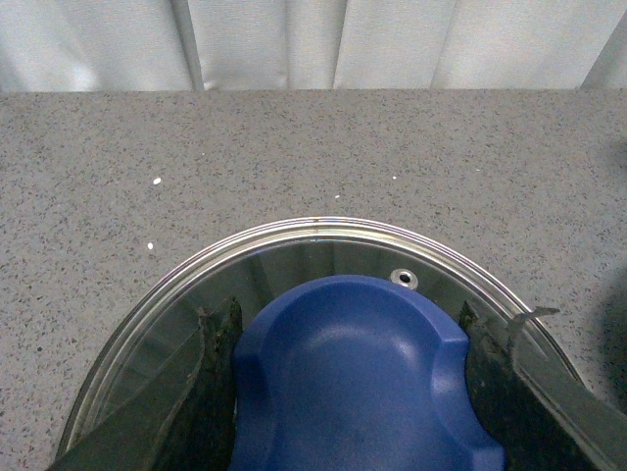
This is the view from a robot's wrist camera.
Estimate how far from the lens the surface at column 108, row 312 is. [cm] approximately 23.1 cm
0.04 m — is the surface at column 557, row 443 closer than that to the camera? no
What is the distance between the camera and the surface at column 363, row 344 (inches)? approximately 3.6 in
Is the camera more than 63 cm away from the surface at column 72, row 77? no
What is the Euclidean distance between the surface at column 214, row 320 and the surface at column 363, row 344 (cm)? approximately 3.5 cm
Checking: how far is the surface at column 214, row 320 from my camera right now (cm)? approximately 8.7 cm
